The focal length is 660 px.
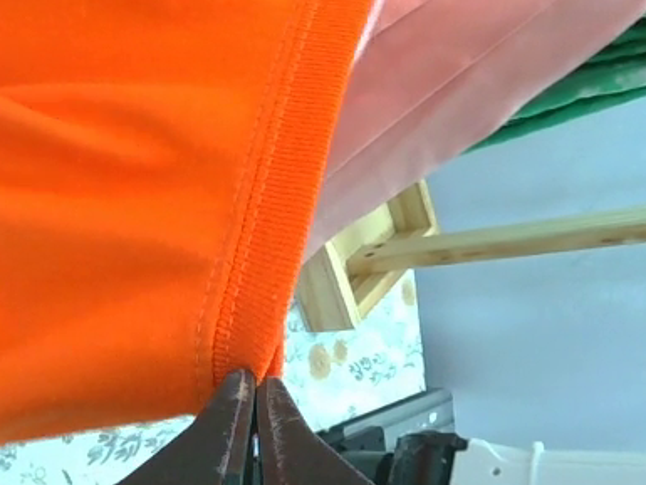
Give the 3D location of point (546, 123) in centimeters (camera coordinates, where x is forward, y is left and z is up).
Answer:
(46.8, -14.9, 7.9)

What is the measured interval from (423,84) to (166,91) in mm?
290

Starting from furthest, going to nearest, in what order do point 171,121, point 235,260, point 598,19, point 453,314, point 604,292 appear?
point 453,314 → point 604,292 → point 598,19 → point 171,121 → point 235,260

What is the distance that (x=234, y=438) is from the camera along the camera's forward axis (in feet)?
0.33

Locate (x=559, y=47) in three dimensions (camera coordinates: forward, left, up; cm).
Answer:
(40.2, -13.4, 11.0)

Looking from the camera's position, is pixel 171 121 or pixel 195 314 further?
pixel 171 121

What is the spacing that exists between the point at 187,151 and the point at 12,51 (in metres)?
0.06

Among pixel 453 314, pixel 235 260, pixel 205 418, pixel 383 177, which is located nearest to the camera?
pixel 205 418

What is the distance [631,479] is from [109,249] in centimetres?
42.1

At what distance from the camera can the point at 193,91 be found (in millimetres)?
167

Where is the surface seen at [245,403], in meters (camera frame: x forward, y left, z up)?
(0.118, 0.014, -0.030)

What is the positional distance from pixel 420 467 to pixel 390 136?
0.902ft

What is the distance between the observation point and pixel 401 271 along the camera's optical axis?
69.0cm

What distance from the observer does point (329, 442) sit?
25.07 inches

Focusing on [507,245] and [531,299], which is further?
[531,299]

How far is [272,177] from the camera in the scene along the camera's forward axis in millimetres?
142

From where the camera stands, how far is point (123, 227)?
0.16 m

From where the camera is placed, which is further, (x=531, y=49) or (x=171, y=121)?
(x=531, y=49)

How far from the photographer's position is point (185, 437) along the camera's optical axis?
0.10 m

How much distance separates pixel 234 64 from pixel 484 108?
11.58 inches

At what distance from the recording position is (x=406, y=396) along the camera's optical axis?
0.79 metres

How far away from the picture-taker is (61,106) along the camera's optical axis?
0.17 meters

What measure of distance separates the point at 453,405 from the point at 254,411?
808 millimetres
